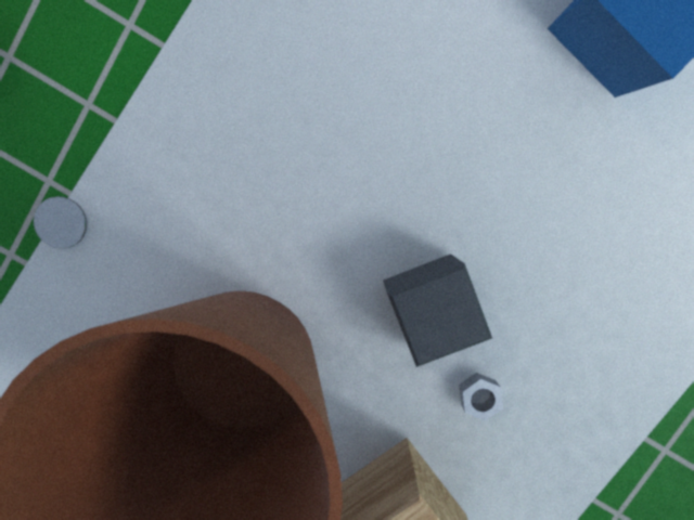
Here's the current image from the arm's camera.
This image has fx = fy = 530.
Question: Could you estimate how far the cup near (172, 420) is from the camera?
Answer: 8.3 inches

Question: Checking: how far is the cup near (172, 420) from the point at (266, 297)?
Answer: 2.4 inches

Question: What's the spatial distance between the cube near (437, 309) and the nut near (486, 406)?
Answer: 2.4 inches

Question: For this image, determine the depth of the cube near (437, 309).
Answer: 7.6 inches

